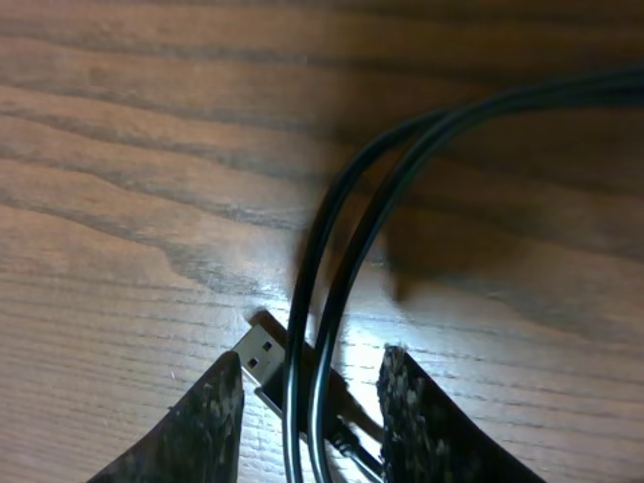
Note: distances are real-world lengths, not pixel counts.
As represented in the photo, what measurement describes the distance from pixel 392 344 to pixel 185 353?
0.203 feet

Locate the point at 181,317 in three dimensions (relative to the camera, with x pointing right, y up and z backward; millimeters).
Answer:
(-42, -22, -128)

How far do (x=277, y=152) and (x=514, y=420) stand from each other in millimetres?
94

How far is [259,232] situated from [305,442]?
6.0 cm

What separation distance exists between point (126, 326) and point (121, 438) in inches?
1.68

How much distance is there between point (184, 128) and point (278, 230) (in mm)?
37

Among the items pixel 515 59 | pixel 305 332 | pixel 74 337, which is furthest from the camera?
pixel 74 337

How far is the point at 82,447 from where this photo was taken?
0.489 ft

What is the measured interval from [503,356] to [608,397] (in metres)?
0.027

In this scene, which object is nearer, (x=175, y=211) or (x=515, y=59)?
(x=515, y=59)

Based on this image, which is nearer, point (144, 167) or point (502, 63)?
point (502, 63)

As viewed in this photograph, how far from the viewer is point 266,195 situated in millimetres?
113

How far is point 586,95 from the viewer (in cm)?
9.4

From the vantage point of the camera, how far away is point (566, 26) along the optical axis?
0.302ft

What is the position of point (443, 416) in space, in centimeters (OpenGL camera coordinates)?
(1.9, -2.8, -7.1)

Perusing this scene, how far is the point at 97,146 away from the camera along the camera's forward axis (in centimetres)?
11.9

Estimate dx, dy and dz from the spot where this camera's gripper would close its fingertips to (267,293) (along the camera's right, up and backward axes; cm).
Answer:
(-1.1, 2.0, -2.6)

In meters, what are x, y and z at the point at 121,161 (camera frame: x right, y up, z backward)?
(-0.056, 0.022, -0.119)

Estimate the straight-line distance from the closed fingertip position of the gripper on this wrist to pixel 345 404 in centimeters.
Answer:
3.3

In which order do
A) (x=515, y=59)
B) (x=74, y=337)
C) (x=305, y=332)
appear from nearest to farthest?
(x=515, y=59)
(x=305, y=332)
(x=74, y=337)

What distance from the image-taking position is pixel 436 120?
0.330ft

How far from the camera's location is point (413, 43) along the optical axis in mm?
98

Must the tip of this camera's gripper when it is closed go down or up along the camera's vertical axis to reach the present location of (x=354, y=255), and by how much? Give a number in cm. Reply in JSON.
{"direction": "up", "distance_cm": 3.1}

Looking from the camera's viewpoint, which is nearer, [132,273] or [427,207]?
[427,207]

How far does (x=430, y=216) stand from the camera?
107 mm

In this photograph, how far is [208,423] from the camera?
0.076 m

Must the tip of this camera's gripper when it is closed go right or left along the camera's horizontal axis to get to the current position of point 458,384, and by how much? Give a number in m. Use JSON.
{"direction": "right", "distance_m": 0.040}
